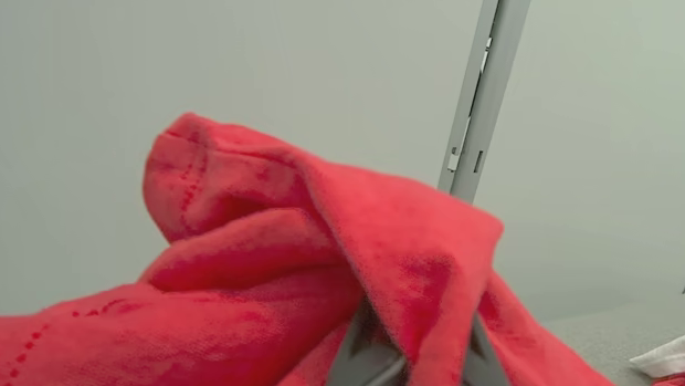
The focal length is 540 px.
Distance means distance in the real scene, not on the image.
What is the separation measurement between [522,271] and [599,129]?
0.290 meters

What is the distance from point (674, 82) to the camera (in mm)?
1001

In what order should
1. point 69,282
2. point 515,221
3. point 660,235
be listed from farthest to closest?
point 660,235, point 515,221, point 69,282

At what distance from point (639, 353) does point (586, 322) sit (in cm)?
8.1

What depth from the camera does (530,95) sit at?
81.9 centimetres

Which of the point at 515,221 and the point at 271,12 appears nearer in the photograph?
the point at 271,12

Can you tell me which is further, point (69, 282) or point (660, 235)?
point (660, 235)

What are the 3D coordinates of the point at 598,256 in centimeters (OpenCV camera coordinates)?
(54.3, 13.1, 108.2)

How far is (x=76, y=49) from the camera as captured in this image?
0.504 m

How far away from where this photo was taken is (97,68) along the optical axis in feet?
1.692

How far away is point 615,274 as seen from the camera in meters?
1.149

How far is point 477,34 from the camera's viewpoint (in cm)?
73.1

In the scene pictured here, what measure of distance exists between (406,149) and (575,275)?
0.562 metres

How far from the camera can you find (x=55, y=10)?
0.485m

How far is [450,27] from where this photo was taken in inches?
27.61

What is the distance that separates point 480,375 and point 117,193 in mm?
545

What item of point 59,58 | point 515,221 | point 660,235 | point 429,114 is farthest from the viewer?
point 660,235

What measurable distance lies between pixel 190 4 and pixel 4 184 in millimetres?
234

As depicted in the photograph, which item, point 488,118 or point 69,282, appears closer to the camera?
point 69,282

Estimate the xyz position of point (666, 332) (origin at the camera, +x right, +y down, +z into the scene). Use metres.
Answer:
(0.402, 0.171, 0.612)

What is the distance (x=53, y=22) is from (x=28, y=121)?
88mm

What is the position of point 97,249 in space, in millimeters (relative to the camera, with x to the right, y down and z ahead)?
(-246, 58, 568)

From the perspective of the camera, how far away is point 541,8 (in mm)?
768
